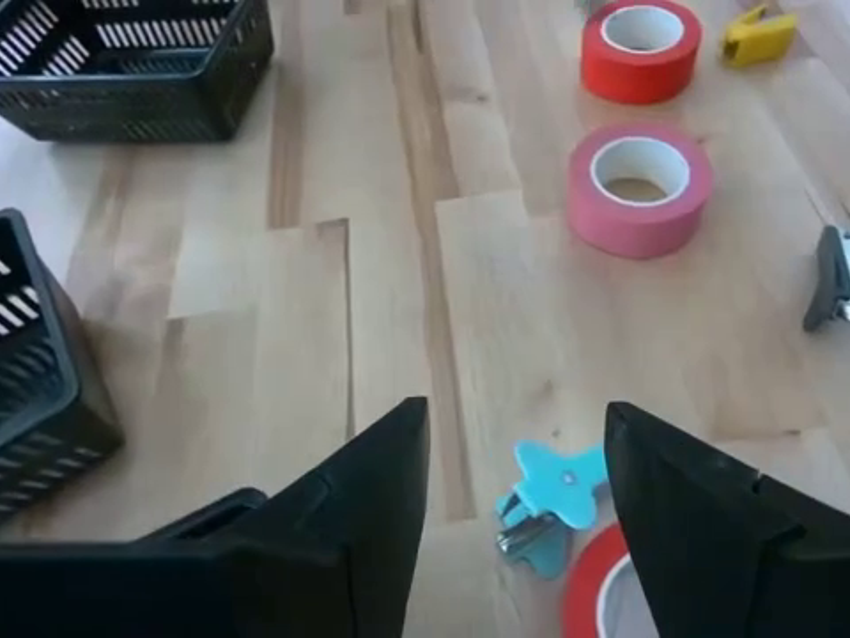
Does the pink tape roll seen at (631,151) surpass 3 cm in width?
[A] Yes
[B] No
[A] Yes
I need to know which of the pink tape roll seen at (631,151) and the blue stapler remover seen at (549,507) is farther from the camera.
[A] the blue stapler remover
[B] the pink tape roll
[B] the pink tape roll
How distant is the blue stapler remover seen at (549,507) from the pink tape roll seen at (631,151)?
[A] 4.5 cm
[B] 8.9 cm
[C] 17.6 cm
[C] 17.6 cm
